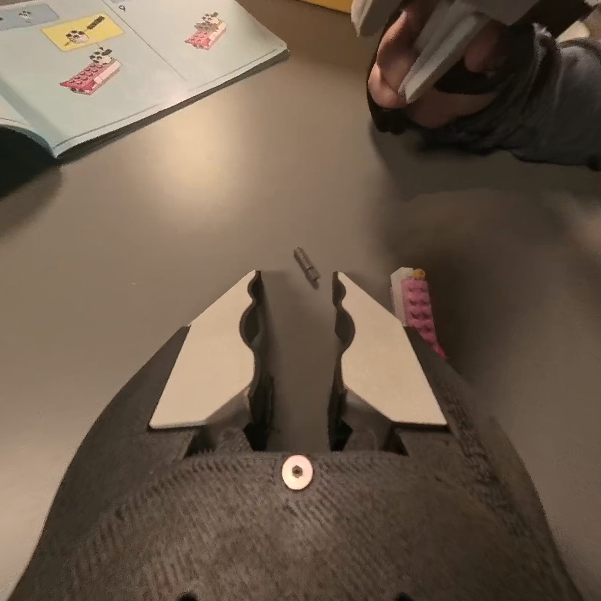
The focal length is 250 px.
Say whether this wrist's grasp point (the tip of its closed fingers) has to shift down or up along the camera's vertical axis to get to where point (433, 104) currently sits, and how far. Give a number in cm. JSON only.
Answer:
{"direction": "up", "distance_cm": 12.4}

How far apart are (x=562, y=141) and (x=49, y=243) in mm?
376

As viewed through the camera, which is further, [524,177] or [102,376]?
[524,177]

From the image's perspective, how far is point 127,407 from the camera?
6.6 centimetres

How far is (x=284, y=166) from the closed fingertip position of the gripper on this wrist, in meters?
0.087

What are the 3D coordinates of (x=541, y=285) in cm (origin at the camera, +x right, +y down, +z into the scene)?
(18.5, -1.2, 19.4)

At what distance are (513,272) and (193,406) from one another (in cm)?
23.3

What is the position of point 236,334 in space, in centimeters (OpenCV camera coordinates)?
(-2.3, 1.2, 9.0)

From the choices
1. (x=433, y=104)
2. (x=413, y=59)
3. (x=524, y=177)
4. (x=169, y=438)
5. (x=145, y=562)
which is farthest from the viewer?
(x=524, y=177)

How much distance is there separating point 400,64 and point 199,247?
16.5 centimetres

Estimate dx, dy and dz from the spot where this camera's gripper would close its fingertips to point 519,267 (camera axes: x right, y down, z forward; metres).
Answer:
(0.169, -0.011, 0.043)

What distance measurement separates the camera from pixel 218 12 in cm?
21.2

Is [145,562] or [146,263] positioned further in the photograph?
[146,263]

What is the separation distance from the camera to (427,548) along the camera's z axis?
1.61 inches

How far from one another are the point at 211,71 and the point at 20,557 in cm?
29.6

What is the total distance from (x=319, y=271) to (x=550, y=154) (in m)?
0.241

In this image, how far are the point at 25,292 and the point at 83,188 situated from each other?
66mm

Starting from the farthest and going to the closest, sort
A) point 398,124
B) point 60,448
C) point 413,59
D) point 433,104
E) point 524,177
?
1. point 524,177
2. point 398,124
3. point 433,104
4. point 413,59
5. point 60,448

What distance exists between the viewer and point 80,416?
0.119 metres

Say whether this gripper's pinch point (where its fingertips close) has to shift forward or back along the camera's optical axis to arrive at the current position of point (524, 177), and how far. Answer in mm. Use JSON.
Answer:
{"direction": "forward", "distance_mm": 73}

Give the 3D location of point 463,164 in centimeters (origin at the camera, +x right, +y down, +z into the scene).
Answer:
(13.9, -11.6, 21.6)

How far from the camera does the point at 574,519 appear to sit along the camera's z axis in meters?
0.147

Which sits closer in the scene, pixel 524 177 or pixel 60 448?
pixel 60 448

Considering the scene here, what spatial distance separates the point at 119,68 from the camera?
0.579 ft

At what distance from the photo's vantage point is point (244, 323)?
96mm

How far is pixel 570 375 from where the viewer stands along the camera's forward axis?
0.175m

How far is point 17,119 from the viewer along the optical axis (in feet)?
0.429
